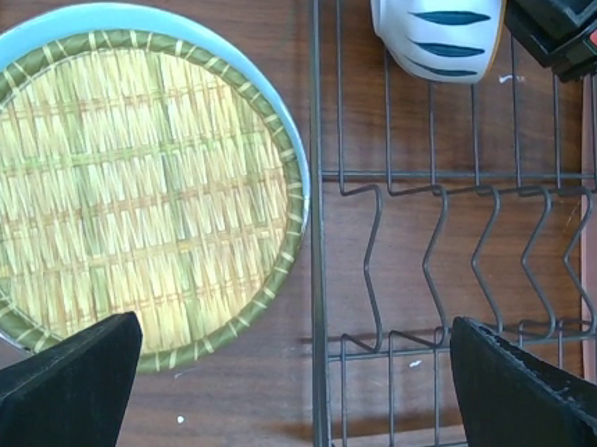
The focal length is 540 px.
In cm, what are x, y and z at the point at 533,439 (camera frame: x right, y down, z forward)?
(4.0, 3.7, 9.0)

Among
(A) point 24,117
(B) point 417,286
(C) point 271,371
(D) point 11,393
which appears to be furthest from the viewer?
(B) point 417,286

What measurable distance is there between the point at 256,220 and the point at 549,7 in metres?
0.176

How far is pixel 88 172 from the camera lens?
0.957 feet

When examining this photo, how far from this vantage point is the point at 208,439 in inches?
12.54

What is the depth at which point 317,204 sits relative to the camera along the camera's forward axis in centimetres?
32.4

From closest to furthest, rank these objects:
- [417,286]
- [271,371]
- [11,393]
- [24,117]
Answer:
[11,393] < [24,117] < [271,371] < [417,286]

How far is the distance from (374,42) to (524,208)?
154mm

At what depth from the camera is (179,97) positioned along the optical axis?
0.982 feet

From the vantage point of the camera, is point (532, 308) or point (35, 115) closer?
point (35, 115)

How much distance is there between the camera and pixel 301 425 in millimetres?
331

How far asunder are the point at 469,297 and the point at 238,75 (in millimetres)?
207

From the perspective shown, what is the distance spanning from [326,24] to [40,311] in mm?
236

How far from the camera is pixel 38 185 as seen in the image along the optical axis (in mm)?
283

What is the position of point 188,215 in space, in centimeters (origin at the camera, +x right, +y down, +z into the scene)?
(-6.1, -0.4, 30.3)

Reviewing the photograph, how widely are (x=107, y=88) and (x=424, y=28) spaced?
16.5 centimetres

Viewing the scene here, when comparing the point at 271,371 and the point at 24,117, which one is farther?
the point at 271,371

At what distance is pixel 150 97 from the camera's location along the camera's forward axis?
297mm

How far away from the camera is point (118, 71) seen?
291 millimetres

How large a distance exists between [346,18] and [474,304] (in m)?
0.206

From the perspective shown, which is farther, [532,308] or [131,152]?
[532,308]

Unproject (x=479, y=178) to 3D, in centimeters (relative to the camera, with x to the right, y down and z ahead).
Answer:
(12.3, -3.1, 36.2)

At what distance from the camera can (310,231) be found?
0.336 m
